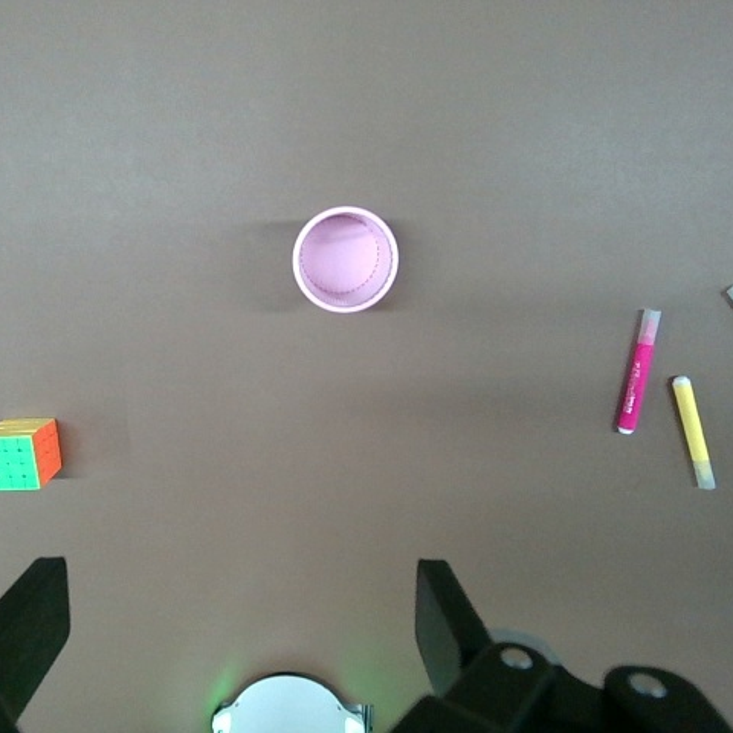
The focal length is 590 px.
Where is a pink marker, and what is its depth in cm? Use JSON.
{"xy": [649, 319], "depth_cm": 59.6}
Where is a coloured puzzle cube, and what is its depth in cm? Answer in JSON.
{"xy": [19, 449], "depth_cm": 60.0}
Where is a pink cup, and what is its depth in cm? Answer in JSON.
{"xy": [344, 258], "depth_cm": 59.5}
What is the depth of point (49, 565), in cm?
14.3
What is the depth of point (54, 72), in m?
0.569
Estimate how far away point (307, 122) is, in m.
0.570
